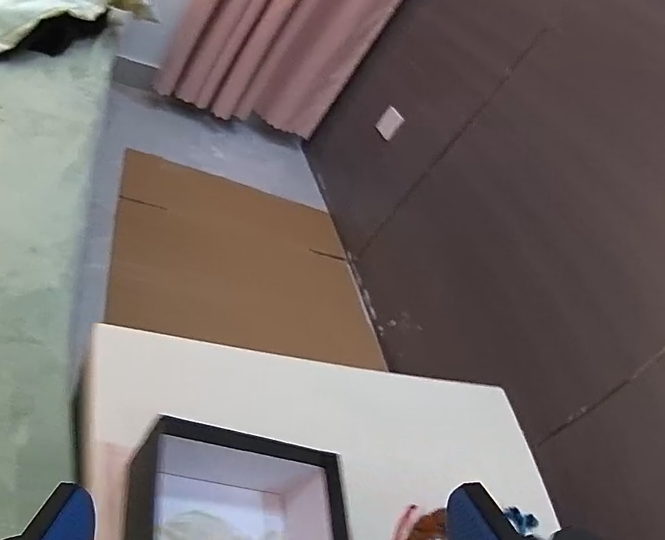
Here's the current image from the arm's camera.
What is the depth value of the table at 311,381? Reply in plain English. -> That's 368 millimetres.
